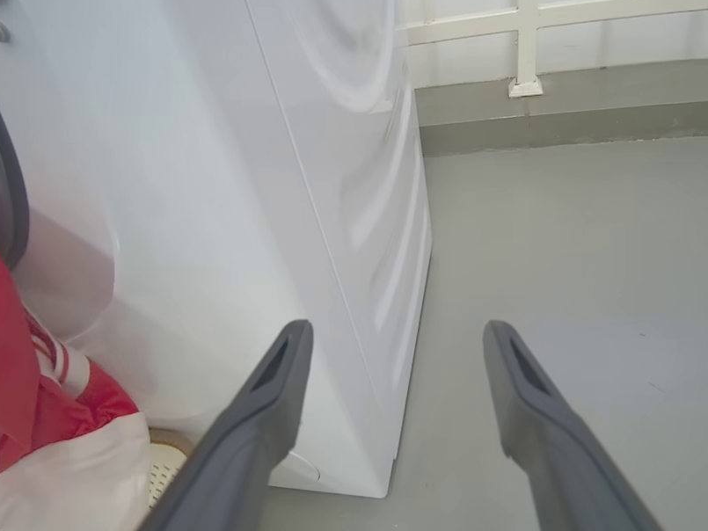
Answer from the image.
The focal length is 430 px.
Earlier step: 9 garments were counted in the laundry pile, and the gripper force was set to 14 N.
What distance is point x=130, y=63 from the camera at? Use inches.
about 6.1 inches
Point x=642, y=447 farther than the washing machine at x=217, y=167 by? Use inches.
about 7.5 inches
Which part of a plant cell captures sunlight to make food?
The chloroplast
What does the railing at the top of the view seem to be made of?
It looks like painted metal.
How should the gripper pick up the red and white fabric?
Pinch a thick fold of the cloth firmly and lift it slowly so it doesn't slip or snag.
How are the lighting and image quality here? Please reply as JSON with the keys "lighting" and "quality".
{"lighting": "bright", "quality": "slightly soft but clear enough to make out the main objects"}
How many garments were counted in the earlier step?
9 garments were counted in the laundry pile.
